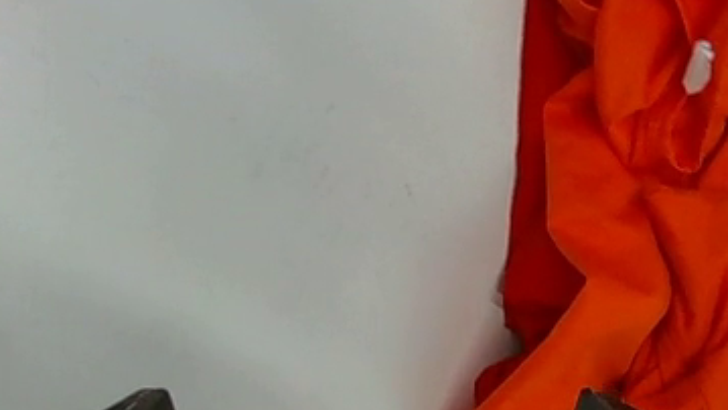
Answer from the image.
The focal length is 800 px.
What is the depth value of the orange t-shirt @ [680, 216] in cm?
The depth of the orange t-shirt @ [680, 216] is 46.2 cm.
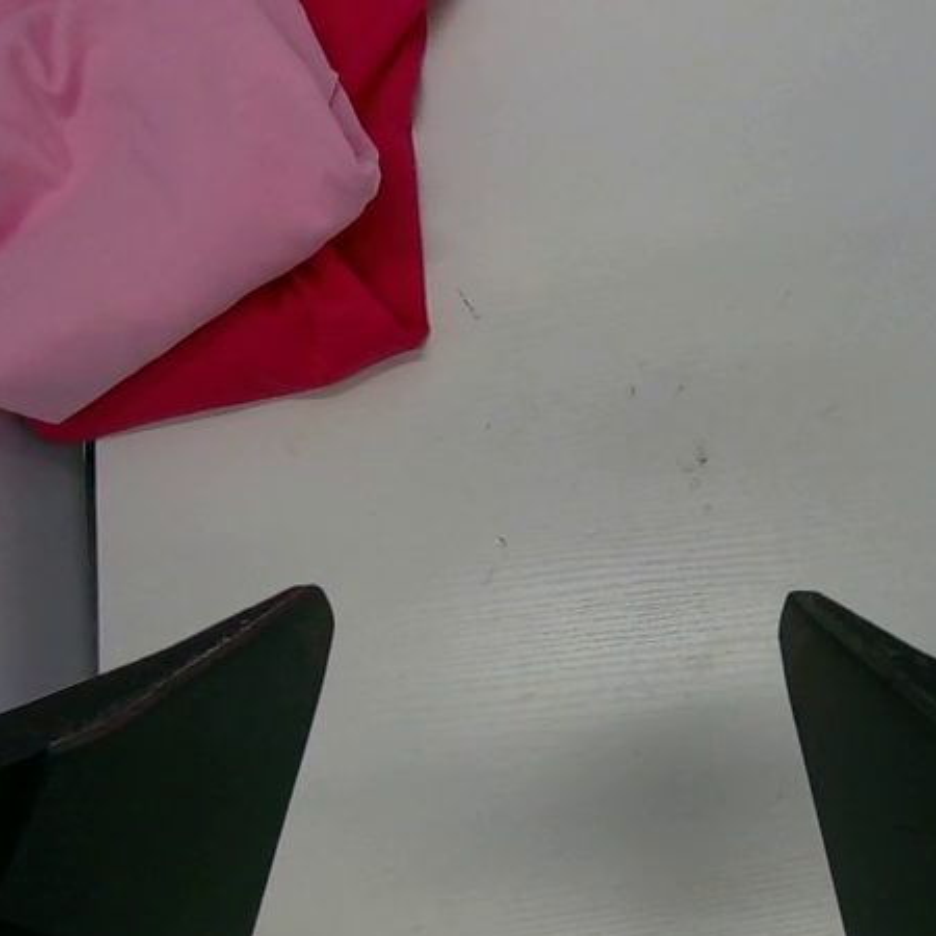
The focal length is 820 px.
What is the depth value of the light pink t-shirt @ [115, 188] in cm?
The depth of the light pink t-shirt @ [115, 188] is 33.6 cm.
